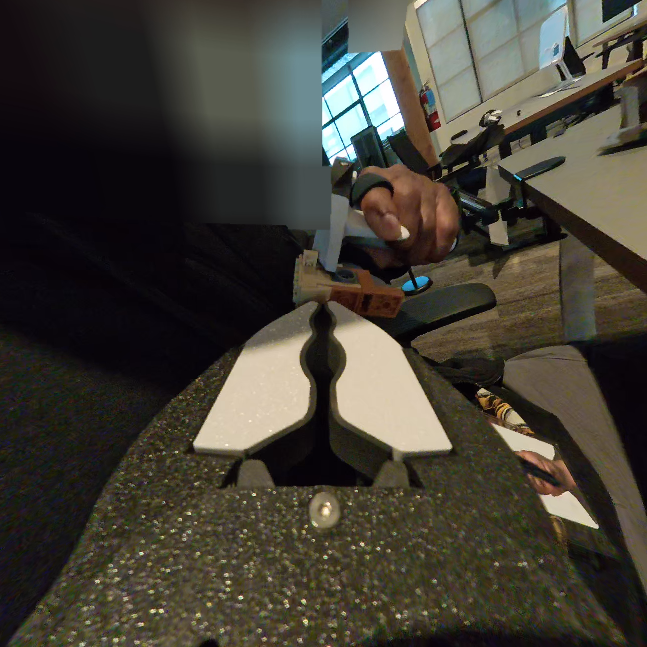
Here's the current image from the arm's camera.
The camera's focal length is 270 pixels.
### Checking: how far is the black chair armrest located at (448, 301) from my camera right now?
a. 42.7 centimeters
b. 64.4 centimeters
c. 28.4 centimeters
a

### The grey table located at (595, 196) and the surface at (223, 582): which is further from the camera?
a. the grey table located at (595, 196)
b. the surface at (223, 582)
a

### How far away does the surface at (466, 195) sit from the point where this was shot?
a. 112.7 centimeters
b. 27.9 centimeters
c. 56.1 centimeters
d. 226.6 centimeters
c

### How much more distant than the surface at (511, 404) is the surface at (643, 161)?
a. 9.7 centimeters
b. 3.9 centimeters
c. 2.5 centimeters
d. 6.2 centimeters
d

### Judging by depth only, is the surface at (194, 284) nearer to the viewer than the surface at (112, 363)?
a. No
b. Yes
a

